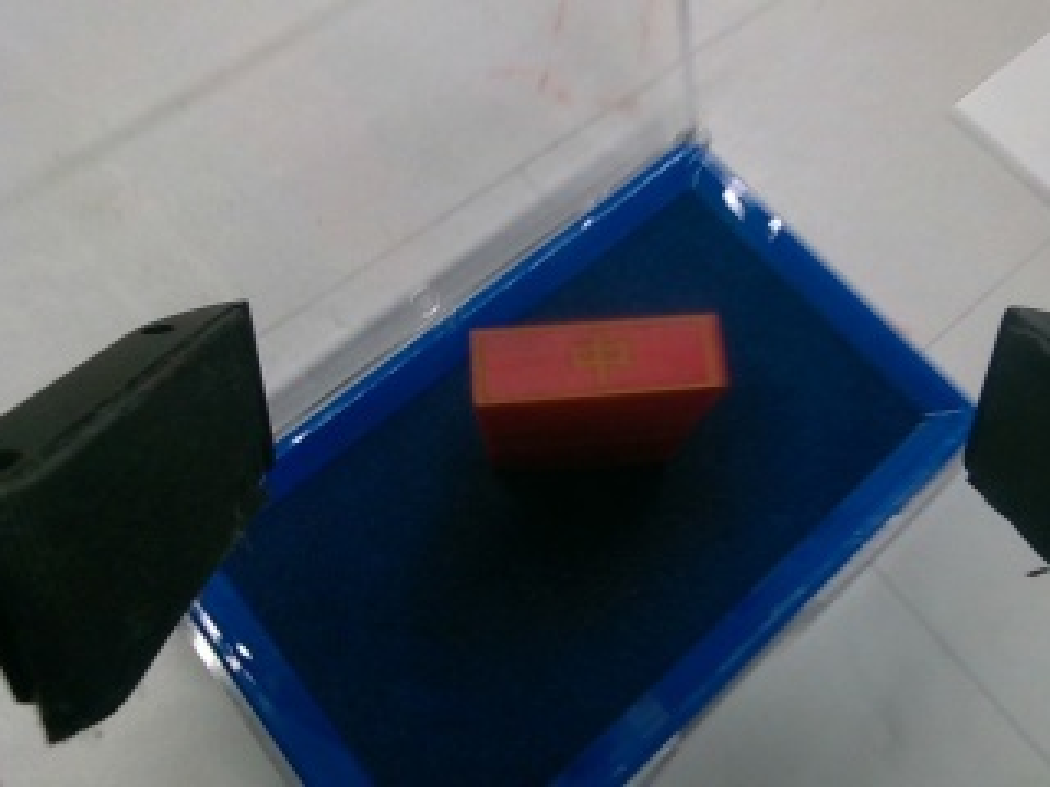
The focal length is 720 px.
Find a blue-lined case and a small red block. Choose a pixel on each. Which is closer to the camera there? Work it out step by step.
Blue-lined case: pixel (795, 542), depth ≈ 12.7 cm
Small red block: pixel (598, 385), depth ≈ 9.3 cm
Depths: 9.3 < 12.7
Closer to the camera: small red block
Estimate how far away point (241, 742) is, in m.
0.126
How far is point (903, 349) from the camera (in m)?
0.137
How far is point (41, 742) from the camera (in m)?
0.125
